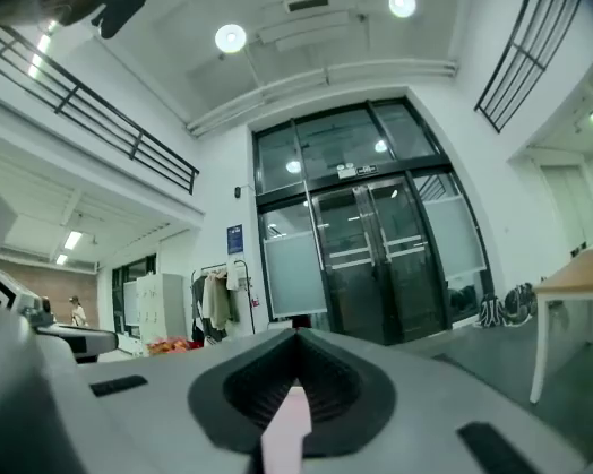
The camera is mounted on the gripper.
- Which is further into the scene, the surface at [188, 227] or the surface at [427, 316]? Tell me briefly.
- The surface at [188, 227], it's more distant.
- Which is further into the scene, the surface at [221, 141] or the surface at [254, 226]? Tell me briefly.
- The surface at [221, 141], it's more distant.
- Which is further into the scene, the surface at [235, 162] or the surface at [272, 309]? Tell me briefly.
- The surface at [235, 162], it's more distant.
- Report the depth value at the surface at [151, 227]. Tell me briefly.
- I'd estimate 2.98 m.
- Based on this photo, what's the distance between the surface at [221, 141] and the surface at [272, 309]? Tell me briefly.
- My estimate is 3.55 m.
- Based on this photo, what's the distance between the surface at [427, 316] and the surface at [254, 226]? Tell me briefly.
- They're about 2.90 m apart.
